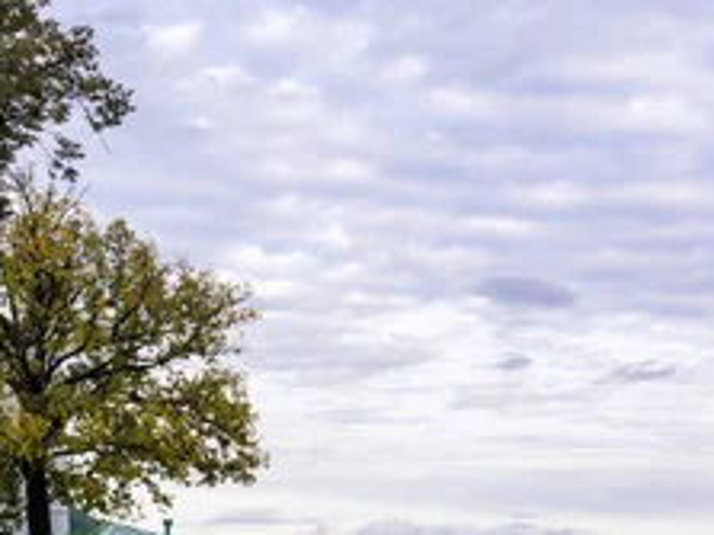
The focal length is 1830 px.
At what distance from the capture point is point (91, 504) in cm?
5088

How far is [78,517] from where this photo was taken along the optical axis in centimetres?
6649

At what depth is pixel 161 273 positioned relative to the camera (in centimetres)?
5193

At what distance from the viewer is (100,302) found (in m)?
51.6

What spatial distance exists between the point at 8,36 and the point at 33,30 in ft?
1.88

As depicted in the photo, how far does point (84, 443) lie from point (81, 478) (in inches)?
44.9

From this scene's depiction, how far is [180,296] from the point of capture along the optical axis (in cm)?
5204

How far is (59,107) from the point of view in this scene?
120ft

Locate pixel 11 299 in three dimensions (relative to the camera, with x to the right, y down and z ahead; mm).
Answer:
(-9909, 925, 51794)

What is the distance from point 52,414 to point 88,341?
2643mm

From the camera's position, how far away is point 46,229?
51725mm

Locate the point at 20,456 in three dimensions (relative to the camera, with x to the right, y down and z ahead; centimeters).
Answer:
(-921, 521, 4958)

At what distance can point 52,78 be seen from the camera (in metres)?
36.0

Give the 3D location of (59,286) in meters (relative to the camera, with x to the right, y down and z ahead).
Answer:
(-8.48, 0.55, 51.63)

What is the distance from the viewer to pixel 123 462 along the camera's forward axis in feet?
167

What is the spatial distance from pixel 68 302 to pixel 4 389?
3136mm
